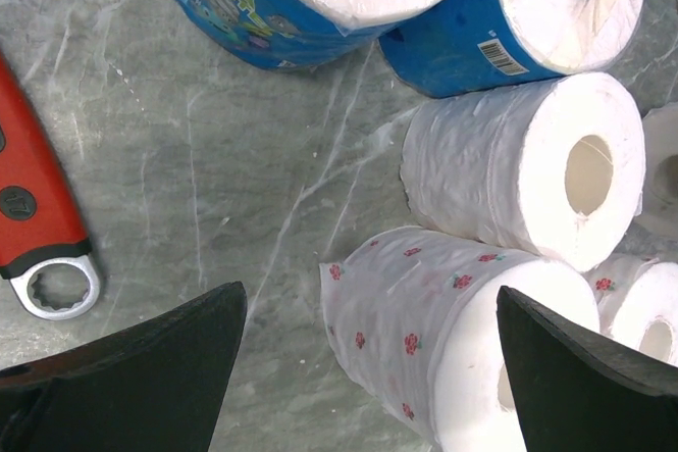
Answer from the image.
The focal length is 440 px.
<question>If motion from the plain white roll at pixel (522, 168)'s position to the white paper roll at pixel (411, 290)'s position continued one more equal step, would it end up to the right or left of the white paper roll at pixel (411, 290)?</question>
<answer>left</answer>
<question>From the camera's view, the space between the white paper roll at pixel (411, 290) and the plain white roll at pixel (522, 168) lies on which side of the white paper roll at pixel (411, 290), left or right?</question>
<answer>right</answer>
